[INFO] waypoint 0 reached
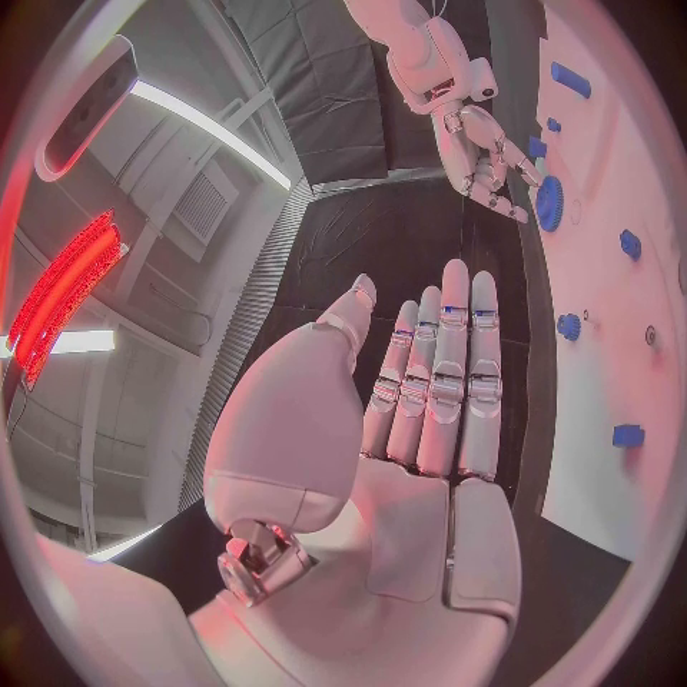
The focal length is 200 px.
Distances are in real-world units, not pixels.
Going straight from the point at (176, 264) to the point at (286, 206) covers 3.6 feet.
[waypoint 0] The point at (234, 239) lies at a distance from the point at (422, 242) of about 5.6 feet.
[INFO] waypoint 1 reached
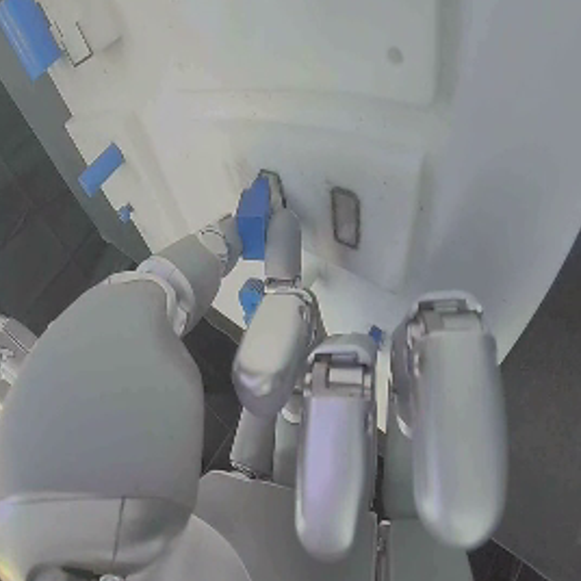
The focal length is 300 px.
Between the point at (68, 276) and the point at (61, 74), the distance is 2.9 feet.
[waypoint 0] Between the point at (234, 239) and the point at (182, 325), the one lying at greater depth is the point at (234, 239).
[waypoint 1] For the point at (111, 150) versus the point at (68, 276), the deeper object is the point at (68, 276).
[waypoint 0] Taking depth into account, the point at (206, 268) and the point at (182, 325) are 1.5 feet apart.
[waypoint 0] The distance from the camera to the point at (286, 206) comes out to 5.4 feet.
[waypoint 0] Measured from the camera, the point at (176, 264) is 4.2 feet away.
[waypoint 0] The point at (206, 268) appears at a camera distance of 4.8 feet.
